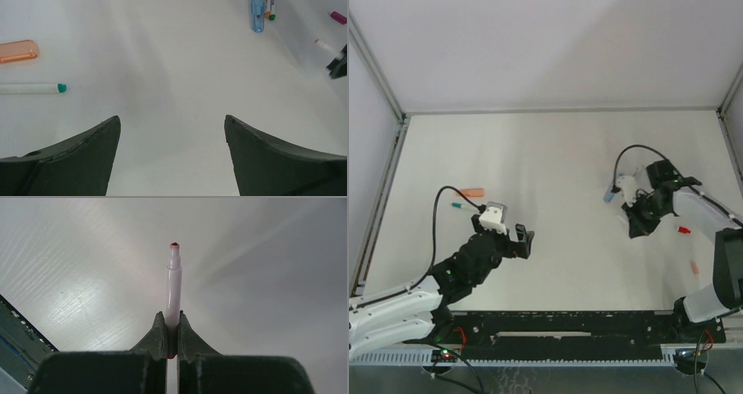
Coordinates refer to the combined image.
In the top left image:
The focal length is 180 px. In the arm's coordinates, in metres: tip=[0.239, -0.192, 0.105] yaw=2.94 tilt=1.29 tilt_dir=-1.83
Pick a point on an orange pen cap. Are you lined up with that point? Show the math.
Orange pen cap: pixel (17, 50)
Going straight down, the gripper lands at: (158, 139)
Gap right in the picture: about -0.196 m
Gap up in the picture: about 0.108 m
Picture right, in the arm's axes = (cos(yaw), sin(yaw)) = (cos(2.94), sin(2.94)) = (-0.980, 0.200)
Picture up, in the arm's axes = (-sin(yaw), cos(yaw)) = (-0.200, -0.980)
Move = gap right * picture right + gap up * picture up = -0.196 * (-0.980, 0.200) + 0.108 * (-0.200, -0.980) = (0.170, -0.145) m
Target = tip + move = (0.239, -0.192) + (0.170, -0.145) = (0.409, -0.337) m
Distance to move = sqrt(0.170^2 + (-0.145)^2) = 0.223 m
Lined up (within 0.02 m)? 0.223 >= 0.02, so no
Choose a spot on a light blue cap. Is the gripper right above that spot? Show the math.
Light blue cap: pixel (257, 15)
Going straight down, the gripper lands at: (158, 139)
Gap right in the picture: about 0.190 m
Gap up in the picture: about 0.253 m
Picture right, in the arm's axes = (cos(yaw), sin(yaw)) = (cos(2.94), sin(2.94)) = (-0.980, 0.200)
Picture up, in the arm's axes = (-sin(yaw), cos(yaw)) = (-0.200, -0.980)
Move = gap right * picture right + gap up * picture up = 0.190 * (-0.980, 0.200) + 0.253 * (-0.200, -0.980) = (-0.237, -0.210) m
Target = tip + move = (0.239, -0.192) + (-0.237, -0.210) = (0.002, -0.402) m
Distance to move = sqrt((-0.237)^2 + (-0.210)^2) = 0.317 m
Lined up (within 0.02 m)? 0.317 >= 0.02, so no
